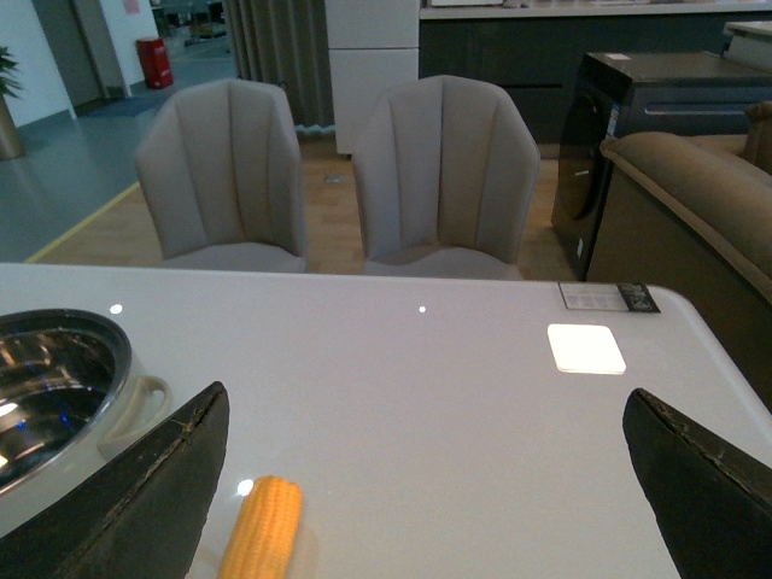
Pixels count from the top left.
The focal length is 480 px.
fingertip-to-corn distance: 328 mm
